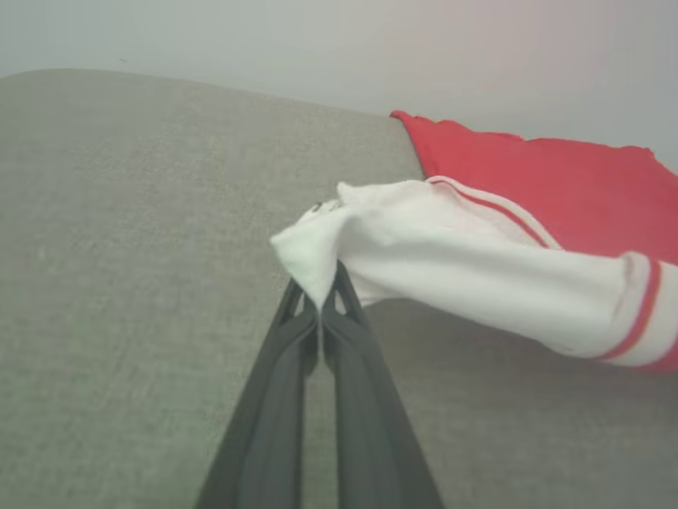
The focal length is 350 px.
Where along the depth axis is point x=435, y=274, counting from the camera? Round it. 12 centimeters
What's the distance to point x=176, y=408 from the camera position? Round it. 14 centimeters
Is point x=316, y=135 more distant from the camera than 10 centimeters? yes
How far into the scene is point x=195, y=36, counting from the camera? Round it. 47 centimeters
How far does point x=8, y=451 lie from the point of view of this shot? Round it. 12 centimeters
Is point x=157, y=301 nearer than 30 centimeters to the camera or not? yes
